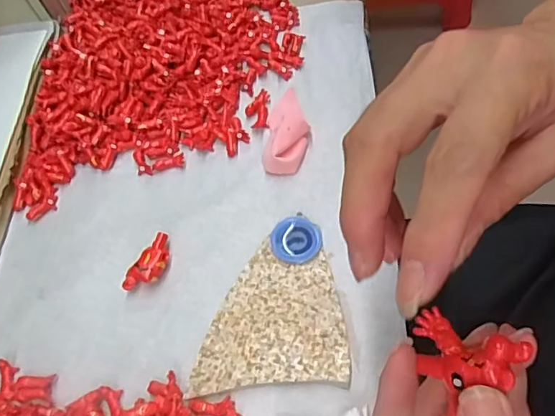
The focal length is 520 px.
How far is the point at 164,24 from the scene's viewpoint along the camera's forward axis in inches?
15.79

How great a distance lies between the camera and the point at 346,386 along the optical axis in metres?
0.267

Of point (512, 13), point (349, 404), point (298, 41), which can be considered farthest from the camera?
point (512, 13)

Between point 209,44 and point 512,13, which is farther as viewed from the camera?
point 512,13

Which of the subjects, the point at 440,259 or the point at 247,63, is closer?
the point at 440,259

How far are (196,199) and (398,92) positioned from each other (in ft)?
0.664

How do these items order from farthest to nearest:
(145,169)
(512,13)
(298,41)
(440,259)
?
(512,13)
(298,41)
(145,169)
(440,259)

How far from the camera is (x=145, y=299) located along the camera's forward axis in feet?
1.022

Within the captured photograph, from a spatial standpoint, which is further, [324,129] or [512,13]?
[512,13]

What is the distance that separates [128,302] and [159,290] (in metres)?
0.019

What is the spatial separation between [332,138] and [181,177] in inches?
4.16

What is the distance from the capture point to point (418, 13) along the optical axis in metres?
1.352

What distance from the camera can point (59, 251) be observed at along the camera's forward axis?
335mm

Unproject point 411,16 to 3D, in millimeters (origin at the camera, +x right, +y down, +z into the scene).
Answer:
(362, -515, 1371)

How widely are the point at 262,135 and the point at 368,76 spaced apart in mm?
92

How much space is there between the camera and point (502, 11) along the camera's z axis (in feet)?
4.900

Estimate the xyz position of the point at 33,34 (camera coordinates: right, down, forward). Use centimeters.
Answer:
(-19.1, -13.7, 41.4)

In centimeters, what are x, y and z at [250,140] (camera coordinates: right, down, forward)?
(-1.9, -4.7, 36.0)

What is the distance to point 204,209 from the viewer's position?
0.334 metres

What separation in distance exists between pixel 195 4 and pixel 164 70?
0.242 ft

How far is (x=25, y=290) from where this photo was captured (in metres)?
0.324

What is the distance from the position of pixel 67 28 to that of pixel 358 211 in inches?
14.11

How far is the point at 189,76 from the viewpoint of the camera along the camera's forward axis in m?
0.382
